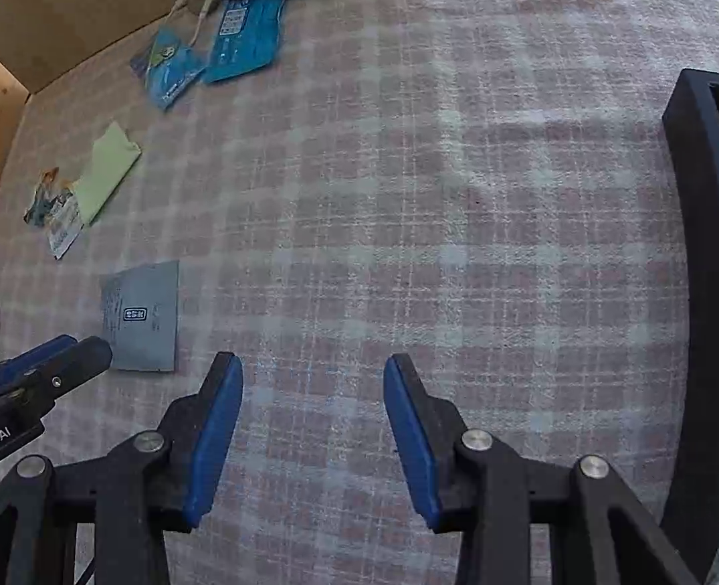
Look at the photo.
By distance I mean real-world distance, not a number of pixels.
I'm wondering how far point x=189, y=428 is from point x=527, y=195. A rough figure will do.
Approximately 18 centimetres
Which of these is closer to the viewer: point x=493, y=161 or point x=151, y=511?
Point x=151, y=511
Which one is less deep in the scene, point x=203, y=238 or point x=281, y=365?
Point x=281, y=365
